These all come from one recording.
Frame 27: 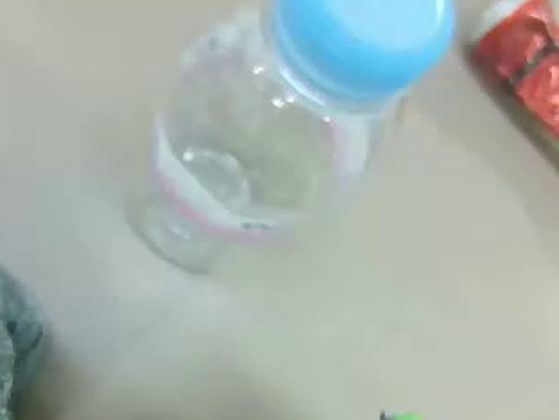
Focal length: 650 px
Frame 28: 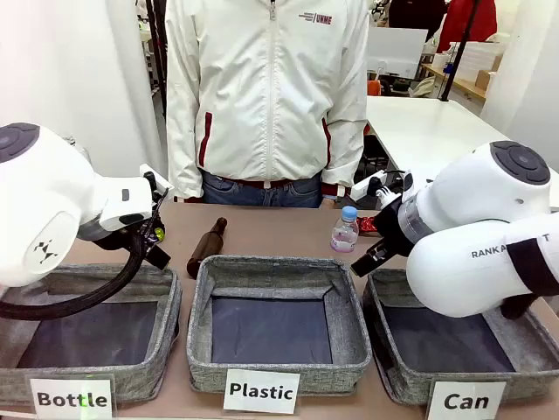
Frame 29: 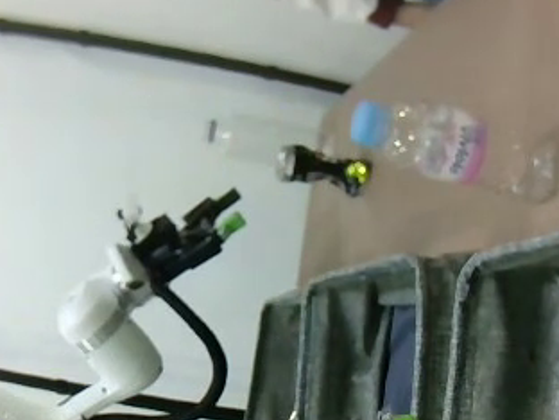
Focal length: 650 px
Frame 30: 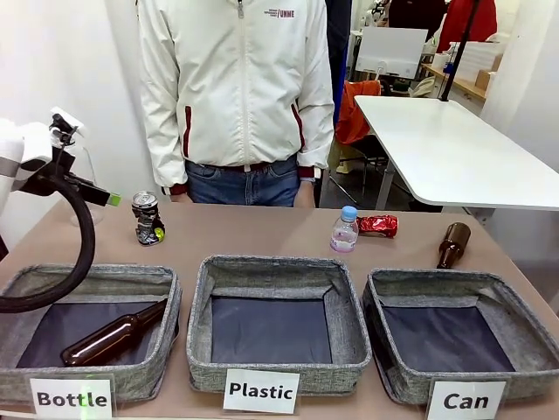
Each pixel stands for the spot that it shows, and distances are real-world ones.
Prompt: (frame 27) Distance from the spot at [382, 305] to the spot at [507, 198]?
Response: 8.9 centimeters

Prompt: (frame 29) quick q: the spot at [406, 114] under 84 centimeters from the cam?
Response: yep

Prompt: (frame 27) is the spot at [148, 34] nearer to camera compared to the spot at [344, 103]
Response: nope

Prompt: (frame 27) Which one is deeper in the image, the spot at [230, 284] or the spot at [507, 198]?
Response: the spot at [507, 198]

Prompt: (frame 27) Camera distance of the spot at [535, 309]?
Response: 30.2 centimeters

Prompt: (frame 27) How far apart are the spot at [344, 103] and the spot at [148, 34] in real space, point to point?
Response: 18.0 centimeters

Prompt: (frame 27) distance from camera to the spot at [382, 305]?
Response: 27.8 centimeters

